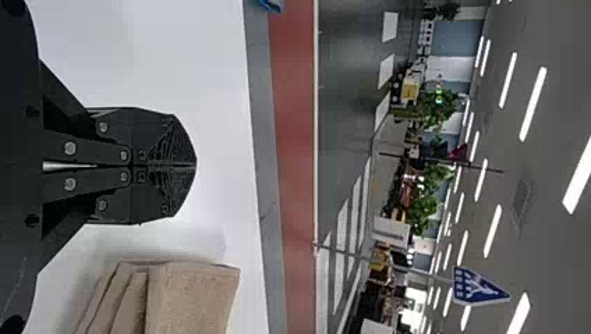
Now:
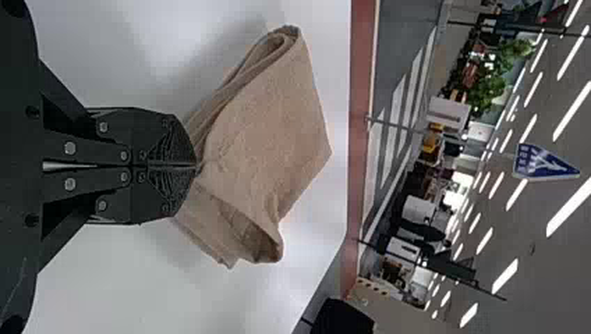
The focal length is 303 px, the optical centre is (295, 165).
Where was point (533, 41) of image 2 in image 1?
[450, 167]
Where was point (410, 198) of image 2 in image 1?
[366, 322]
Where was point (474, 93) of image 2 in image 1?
[412, 212]
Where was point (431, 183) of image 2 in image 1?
[385, 302]
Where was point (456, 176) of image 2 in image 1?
[410, 292]
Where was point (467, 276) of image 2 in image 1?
out of view
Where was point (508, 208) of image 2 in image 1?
[462, 329]
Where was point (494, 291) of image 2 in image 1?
out of view
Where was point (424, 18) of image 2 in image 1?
[359, 149]
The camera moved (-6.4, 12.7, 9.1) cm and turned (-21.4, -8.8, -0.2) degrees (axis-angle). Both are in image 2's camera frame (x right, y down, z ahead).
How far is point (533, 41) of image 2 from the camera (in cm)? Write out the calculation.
In image 1: (450, 167)
Lens distortion: small
Corrected for the turn = (450, 167) rotated by (21.4, 8.8, 0.2) degrees = (530, 43)
Shift in x = 530 - 533 = -3 px, too small to triangulate
Depth: about 1064.1 cm
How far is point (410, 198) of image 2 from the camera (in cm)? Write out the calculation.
In image 1: (366, 322)
Lens distortion: small
Corrected for the turn = (366, 322) rotated by (21.4, 8.8, 0.2) degrees = (406, 201)
Shift in x = 406 - 410 = -4 px, too small to triangulate
Depth: about 798.6 cm
